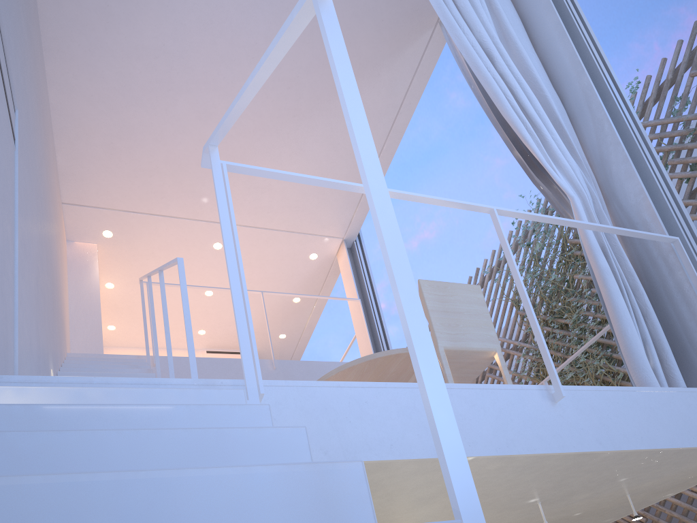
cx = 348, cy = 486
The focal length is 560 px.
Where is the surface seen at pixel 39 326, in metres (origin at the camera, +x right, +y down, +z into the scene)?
(-0.94, -0.49, 1.70)

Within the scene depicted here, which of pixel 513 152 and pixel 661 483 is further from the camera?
pixel 513 152

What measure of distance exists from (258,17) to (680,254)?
2.18 m

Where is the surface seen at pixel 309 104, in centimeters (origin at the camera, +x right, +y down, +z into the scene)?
(-21, -201, 294)

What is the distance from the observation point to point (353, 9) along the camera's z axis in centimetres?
257

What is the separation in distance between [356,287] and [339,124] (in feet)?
3.09

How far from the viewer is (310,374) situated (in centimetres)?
332

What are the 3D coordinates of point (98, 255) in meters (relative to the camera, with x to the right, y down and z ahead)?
(-1.60, -1.48, 3.58)

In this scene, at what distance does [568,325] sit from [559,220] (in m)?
3.03

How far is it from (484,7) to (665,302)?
141 centimetres

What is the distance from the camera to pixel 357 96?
0.48 meters

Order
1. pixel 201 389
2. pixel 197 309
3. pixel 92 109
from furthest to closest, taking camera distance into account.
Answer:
pixel 197 309 → pixel 92 109 → pixel 201 389

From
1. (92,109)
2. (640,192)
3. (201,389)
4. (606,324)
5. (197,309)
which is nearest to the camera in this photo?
(201,389)

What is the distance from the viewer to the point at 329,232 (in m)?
3.79

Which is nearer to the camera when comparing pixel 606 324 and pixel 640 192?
pixel 640 192

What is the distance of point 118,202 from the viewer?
10.7ft

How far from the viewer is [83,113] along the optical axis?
2.76 m

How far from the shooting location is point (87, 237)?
11.3ft

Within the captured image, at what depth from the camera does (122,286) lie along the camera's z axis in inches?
152

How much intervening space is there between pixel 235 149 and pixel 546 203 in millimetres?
2568

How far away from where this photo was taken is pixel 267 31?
102 inches

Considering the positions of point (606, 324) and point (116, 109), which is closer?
point (116, 109)

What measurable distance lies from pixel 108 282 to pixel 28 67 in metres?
2.08
